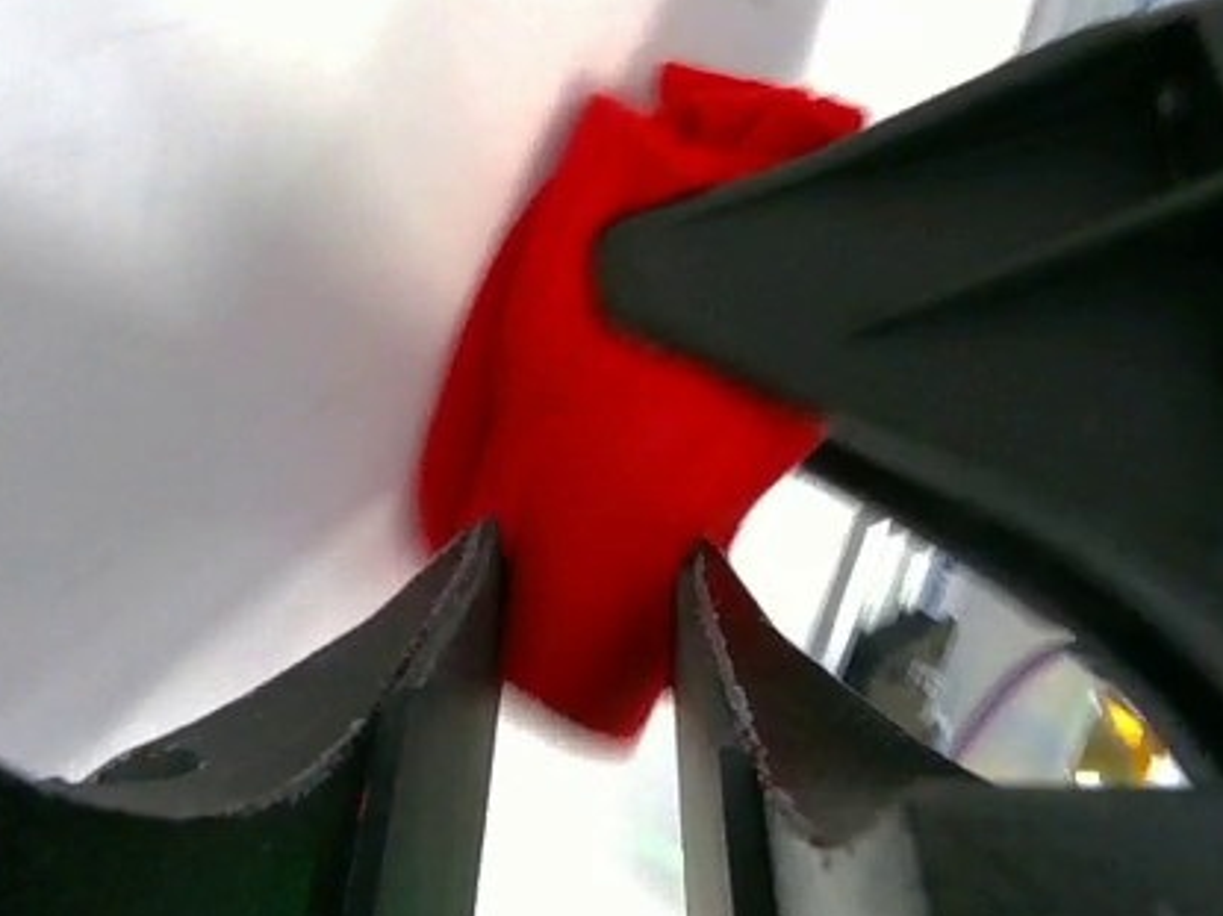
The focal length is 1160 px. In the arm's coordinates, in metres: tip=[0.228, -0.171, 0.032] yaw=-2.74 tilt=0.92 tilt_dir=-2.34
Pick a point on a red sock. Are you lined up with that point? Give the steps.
Red sock: at (611, 452)
Spot straight below the gripper: (589, 559)
Offset right in the image: about 0.007 m
Offset up in the image: about 0.013 m
Image right, in the arm's axes = (cos(yaw), sin(yaw)) = (cos(-2.74), sin(-2.74)) = (-0.920, -0.391)
Image up, in the arm's axes = (-sin(yaw), cos(yaw)) = (0.391, -0.920)
Move = offset right * image right + offset up * image up = 0.007 * (-0.920, -0.391) + 0.013 * (0.391, -0.920) = (-0.001, -0.015) m
New position = tip + move = (0.228, -0.171) + (-0.001, -0.015) = (0.227, -0.186) m
Length of the move = sqrt((-0.001)^2 + (-0.015)^2) = 0.015 m
Lined up (within 0.02 m)? 0.015 < 0.02, so yes
